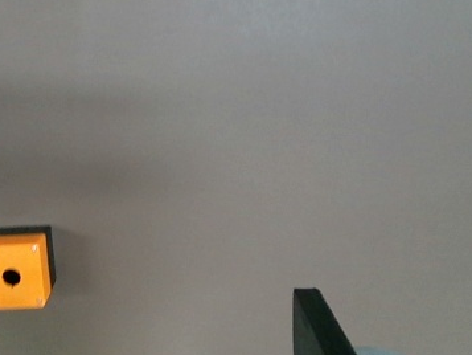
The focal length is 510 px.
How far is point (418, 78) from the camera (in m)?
0.62
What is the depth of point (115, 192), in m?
0.65
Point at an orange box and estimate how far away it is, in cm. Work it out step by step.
Position in the image: (16, 257)
Edge pixels: (14, 228), (19, 308)
Size in the image = sqrt((19 - 14)^2 + (308 - 228)^2) = 80 px
True size ≈ 9.3 cm
Depth = focal length * true size / size in the image = 510 * 9.3 / 80 = 59.3 cm
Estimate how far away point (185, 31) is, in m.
0.61
